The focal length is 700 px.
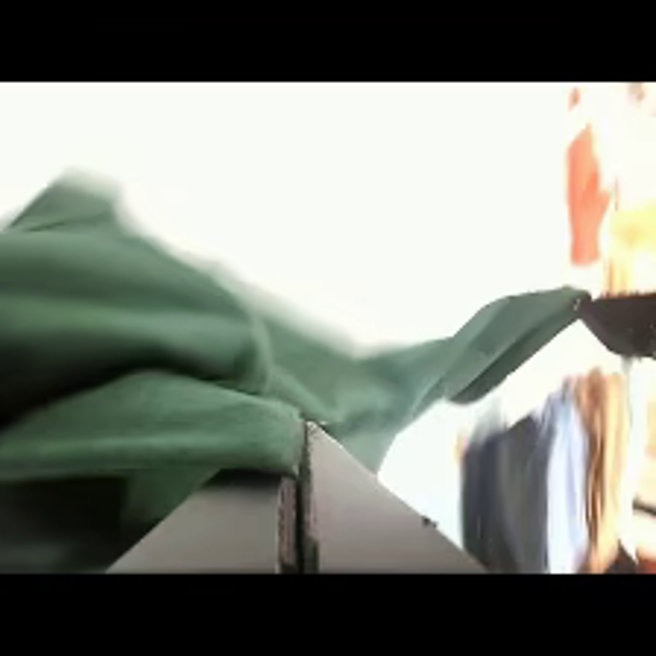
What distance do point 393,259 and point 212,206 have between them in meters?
0.242

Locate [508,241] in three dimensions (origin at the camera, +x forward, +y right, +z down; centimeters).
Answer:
(89.3, 25.7, -12.4)

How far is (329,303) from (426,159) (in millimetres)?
234

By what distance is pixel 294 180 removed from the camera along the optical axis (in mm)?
495

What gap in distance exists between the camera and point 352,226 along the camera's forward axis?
565 mm

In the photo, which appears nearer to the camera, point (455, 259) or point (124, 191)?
point (124, 191)

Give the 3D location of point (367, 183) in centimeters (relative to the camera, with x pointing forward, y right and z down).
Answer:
(58.1, 5.1, -12.9)

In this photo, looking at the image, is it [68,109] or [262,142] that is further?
[262,142]

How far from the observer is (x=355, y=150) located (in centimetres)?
56.3

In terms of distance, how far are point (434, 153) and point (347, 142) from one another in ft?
0.598

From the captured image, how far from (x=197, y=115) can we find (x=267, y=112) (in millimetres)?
68

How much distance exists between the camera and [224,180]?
43.3cm

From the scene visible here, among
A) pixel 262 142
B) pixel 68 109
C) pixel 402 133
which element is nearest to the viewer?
pixel 68 109

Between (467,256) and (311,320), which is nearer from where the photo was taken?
(311,320)

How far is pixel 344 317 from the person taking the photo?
0.550 meters

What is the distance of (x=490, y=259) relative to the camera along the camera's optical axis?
83.7cm

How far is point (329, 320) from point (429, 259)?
19.8 centimetres

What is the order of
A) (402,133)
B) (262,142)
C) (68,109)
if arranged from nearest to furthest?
(68,109), (262,142), (402,133)

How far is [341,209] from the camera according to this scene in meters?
0.550

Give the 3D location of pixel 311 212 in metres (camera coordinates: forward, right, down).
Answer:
(0.514, 0.004, -0.093)

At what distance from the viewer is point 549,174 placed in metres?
1.065

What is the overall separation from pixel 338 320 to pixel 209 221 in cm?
15.7

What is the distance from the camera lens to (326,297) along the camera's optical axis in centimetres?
52.9
